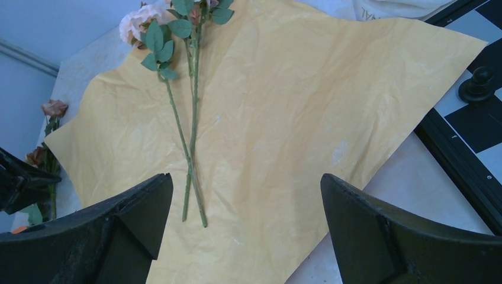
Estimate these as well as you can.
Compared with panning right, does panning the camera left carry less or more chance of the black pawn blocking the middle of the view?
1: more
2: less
2: less
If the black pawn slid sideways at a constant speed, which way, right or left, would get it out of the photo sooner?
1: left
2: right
2: right
